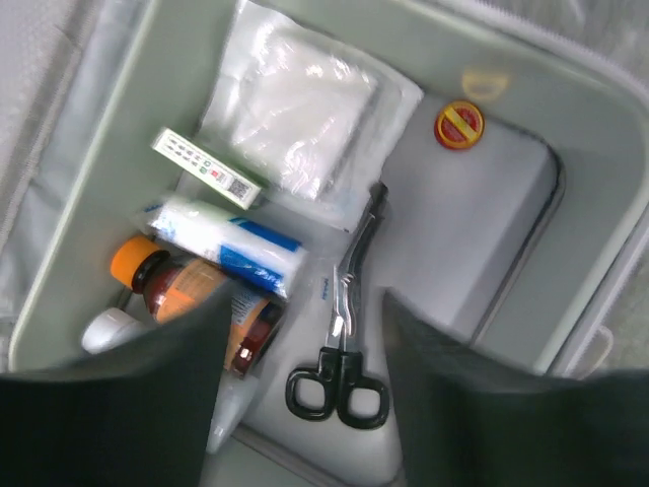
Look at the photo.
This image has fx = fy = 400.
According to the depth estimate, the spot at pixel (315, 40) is 21 cm from the camera.
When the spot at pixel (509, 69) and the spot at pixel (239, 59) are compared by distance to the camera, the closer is the spot at pixel (509, 69).
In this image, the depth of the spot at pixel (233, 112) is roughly 23 cm.
